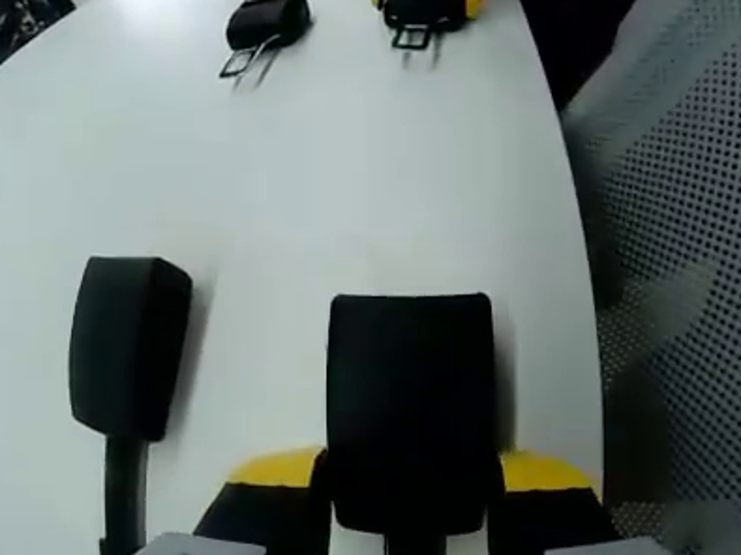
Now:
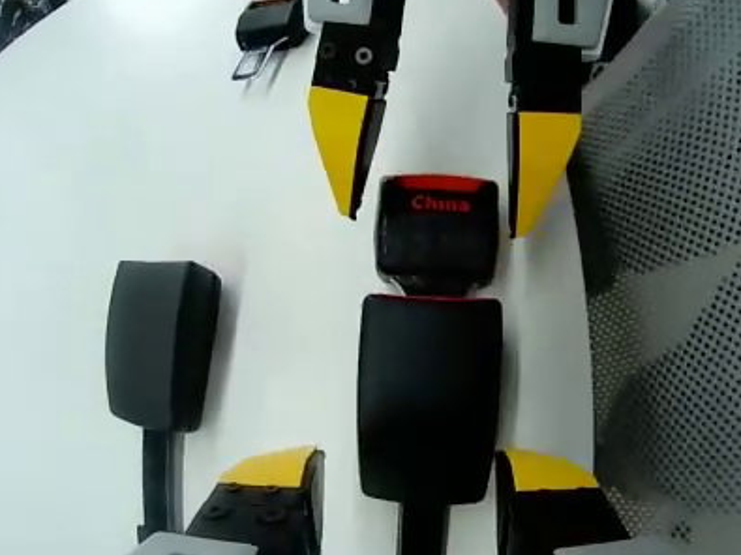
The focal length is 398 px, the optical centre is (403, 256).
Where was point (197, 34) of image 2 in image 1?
[194, 37]
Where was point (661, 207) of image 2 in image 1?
[673, 196]
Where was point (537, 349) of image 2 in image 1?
[538, 358]
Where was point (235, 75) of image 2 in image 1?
[223, 73]
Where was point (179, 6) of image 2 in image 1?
[176, 12]
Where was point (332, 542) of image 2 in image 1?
out of view
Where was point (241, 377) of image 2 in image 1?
[209, 384]
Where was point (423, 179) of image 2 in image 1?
moved
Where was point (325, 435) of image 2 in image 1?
hidden
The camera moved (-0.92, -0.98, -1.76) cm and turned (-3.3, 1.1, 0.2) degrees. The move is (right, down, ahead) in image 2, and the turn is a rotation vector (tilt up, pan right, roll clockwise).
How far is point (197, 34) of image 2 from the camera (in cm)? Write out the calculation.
Match in image 1: (194, 37)
Lens distortion: too large to triangulate
Depth ~ 26.5 cm
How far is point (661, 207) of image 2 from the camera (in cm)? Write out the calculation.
Match in image 1: (673, 196)
Lens distortion: too large to triangulate
Depth ~ 14.7 cm
